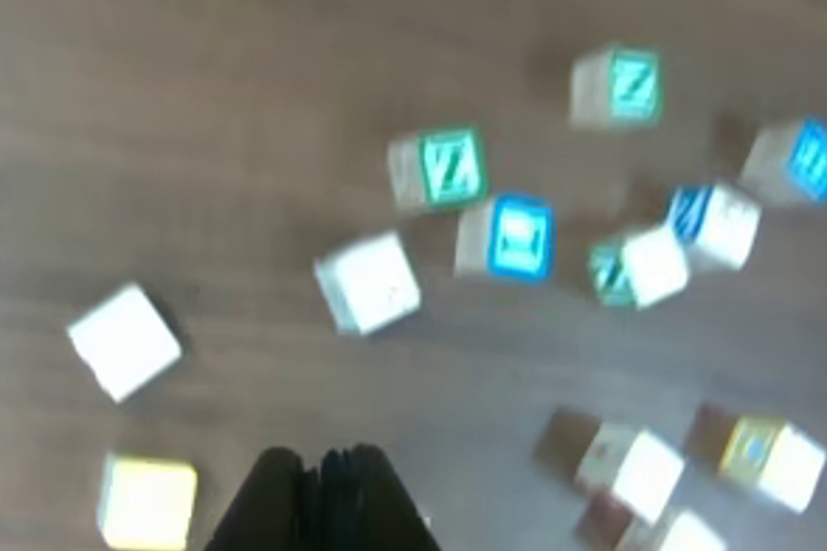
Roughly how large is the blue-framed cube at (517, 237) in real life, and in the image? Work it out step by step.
Real span ≈ 4.2 cm
Opposite edges: (459, 230), (553, 242)
Span in the image = √((553 − 459)² + (242 − 230)²) = 95 px
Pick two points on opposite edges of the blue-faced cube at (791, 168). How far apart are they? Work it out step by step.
Real span ≈ 4.8 cm
Opposite edges: (774, 204), (815, 121)
Span in the image = √((815 − 774)² + (204 − 121)²) = 93 px
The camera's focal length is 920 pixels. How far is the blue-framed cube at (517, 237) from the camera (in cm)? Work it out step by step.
Depth = focal length × real span ÷ span in the image = 920 × 4.2 ÷ 95 = 40.7 cm
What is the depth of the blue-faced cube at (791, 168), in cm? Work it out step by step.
Depth = focal length × real span ÷ span in the image = 920 × 4.8 ÷ 93 = 47.5 cm
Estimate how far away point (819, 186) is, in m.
0.461
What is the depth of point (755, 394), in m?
0.470
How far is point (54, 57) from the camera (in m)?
0.379
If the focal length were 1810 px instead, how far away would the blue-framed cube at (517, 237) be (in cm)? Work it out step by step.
Depth = focal length × real span ÷ span in the image = 1810 × 4.2 ÷ 95 = 80.0 cm
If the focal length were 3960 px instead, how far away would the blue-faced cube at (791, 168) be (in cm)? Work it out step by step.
Depth = focal length × real span ÷ span in the image = 3960 × 4.8 ÷ 93 = 204.4 cm
